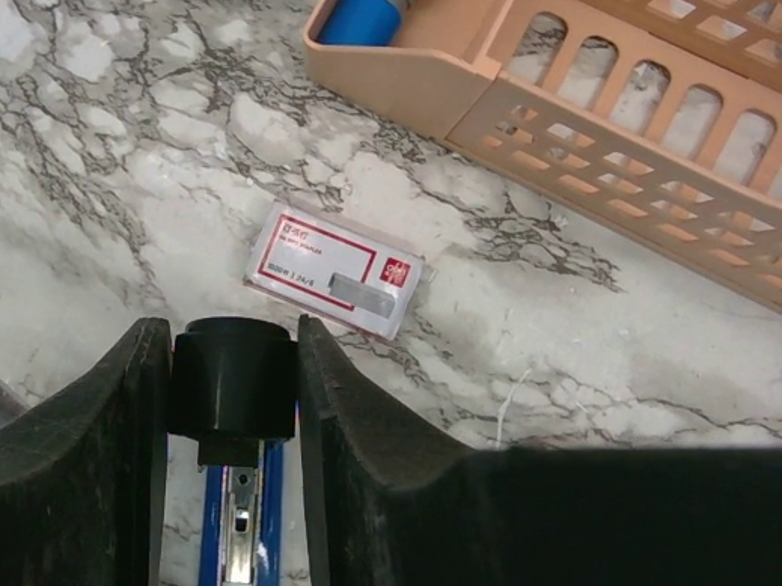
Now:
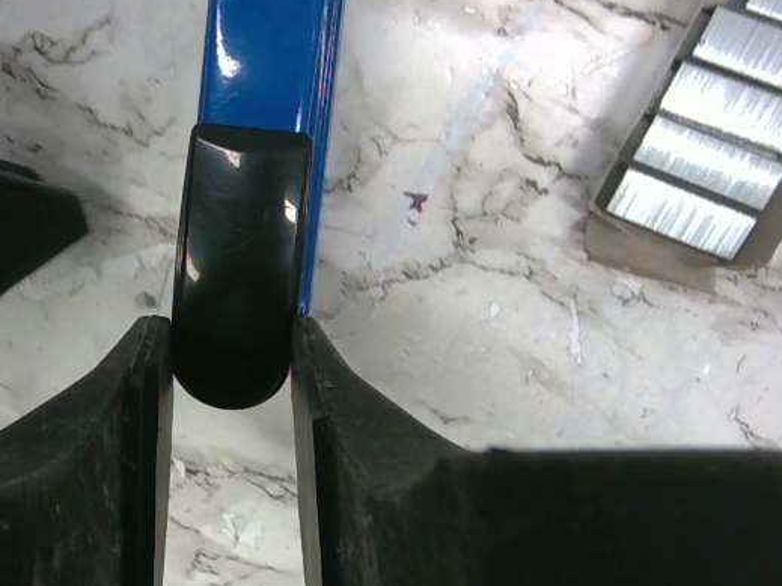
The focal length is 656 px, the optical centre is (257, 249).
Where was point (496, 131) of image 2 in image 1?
hidden
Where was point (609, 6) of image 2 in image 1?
hidden
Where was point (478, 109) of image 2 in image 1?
hidden
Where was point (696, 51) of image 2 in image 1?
hidden
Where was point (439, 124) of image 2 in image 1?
hidden
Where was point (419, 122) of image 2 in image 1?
hidden
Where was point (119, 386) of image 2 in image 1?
on the gripper
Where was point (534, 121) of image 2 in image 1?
hidden
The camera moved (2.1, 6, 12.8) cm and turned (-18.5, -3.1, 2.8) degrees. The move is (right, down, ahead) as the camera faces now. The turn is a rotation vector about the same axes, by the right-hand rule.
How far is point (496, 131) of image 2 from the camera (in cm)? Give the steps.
Match in image 1: hidden, so can't triangulate
Estimated depth ≈ 17.1 cm
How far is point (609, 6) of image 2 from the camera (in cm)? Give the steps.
Match in image 1: hidden, so can't triangulate
Estimated depth ≈ 15.9 cm
